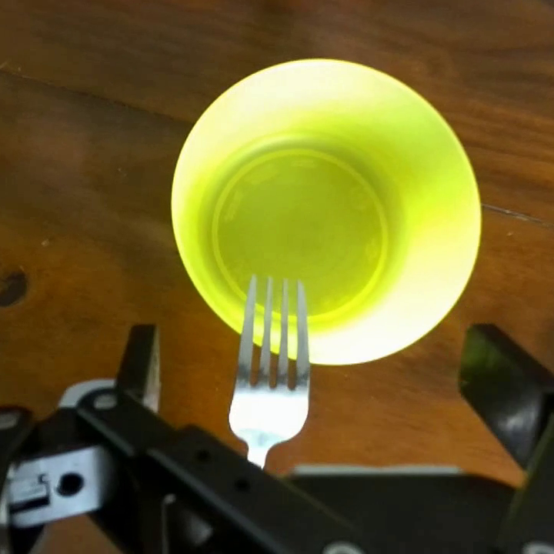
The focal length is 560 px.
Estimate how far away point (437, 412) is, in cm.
25.5
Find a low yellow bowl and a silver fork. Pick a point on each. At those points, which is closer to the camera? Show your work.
Low yellow bowl: at (426, 246), depth ≈ 23.6 cm
Silver fork: at (269, 412), depth ≈ 20.3 cm
Compare the depths: 20.3 < 23.6
Closer: silver fork
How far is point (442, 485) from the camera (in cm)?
9.3
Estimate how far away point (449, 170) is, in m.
0.222
